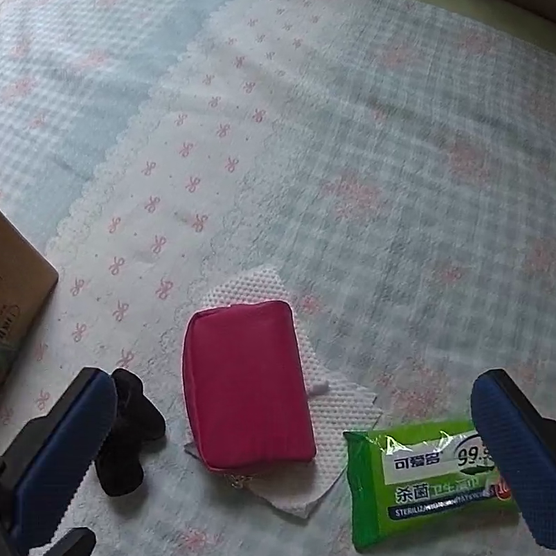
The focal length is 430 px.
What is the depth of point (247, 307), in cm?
25.5
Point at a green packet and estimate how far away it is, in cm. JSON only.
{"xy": [410, 475], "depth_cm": 22.1}
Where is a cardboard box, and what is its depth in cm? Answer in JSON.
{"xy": [3, 284], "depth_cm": 25.0}
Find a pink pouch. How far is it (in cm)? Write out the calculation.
Position in the image: (241, 359)
Endpoints: (185, 399), (303, 378)
Span in pixels = sqrt((303 - 185)^2 + (399 - 378)^2) = 120 px
Physical span: about 7.1 cm
Depth = focal length * physical span / span in pixels = 430 * 7.1 / 120 = 25.4 cm
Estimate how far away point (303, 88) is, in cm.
39.5
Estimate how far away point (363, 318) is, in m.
0.292
